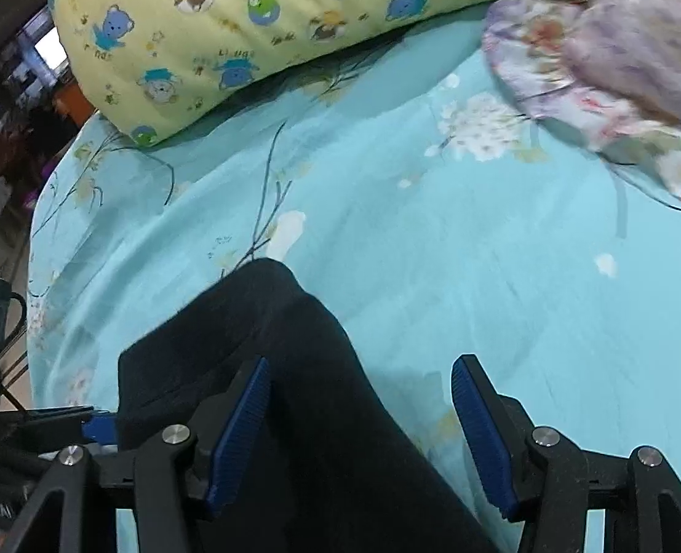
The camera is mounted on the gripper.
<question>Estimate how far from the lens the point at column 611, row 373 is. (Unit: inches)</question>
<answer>4.8 in</answer>
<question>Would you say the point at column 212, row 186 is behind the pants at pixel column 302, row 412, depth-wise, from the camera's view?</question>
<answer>yep</answer>
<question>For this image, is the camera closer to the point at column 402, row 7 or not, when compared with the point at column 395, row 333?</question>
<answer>nope</answer>
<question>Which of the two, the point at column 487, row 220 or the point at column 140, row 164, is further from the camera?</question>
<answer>the point at column 140, row 164</answer>
